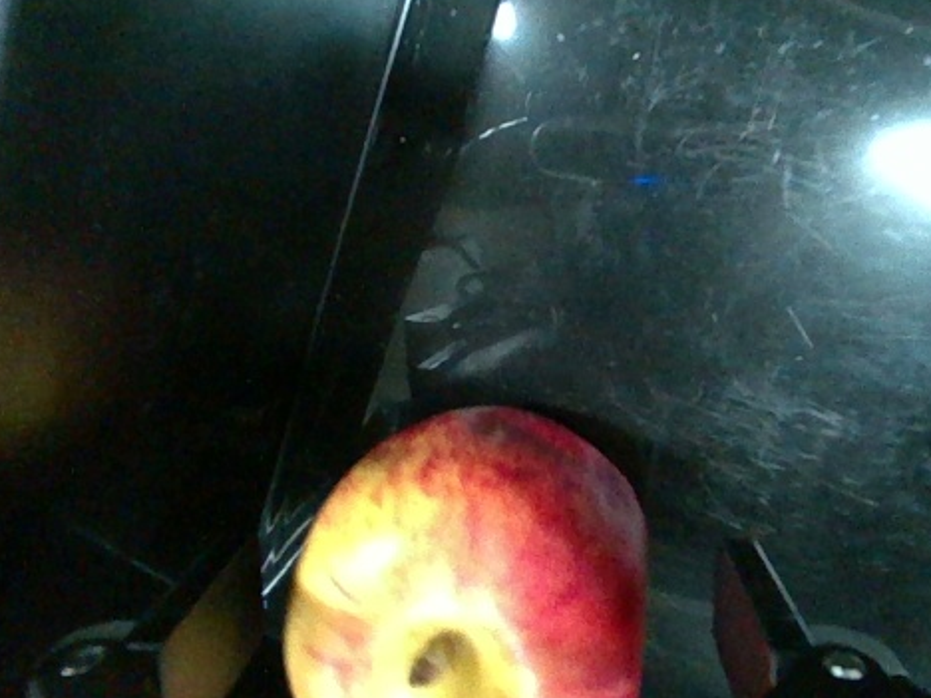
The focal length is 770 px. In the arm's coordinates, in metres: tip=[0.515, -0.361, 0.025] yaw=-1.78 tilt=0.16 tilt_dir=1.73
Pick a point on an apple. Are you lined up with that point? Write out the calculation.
Apple: pixel (466, 619)
Going straight down, the gripper lands at: (489, 590)
Gap right in the picture ≈ 0.003 m
Gap up in the picture ≈ 0.014 m (measured parallel to the ground, though from here the point appears below the landing spot)
Picture right, in the arm's axes = (cos(yaw), sin(yaw)) = (cos(-1.78), sin(-1.78)) = (-0.208, -0.978)
Picture up, in the arm's axes = (-sin(yaw), cos(yaw)) = (0.978, -0.208)
Move = gap right × picture right + gap up × picture up = 0.003 × (-0.208, -0.978) + 0.014 × (0.978, -0.208) = (0.013, -0.006) m
Target = tip + move = (0.515, -0.361) + (0.013, -0.006) = (0.528, -0.367) m
Distance to move = √(0.013² + (-0.006)²) = 0.014 m
Lined up (within 0.02 m)? 0.014 < 0.02, so yes
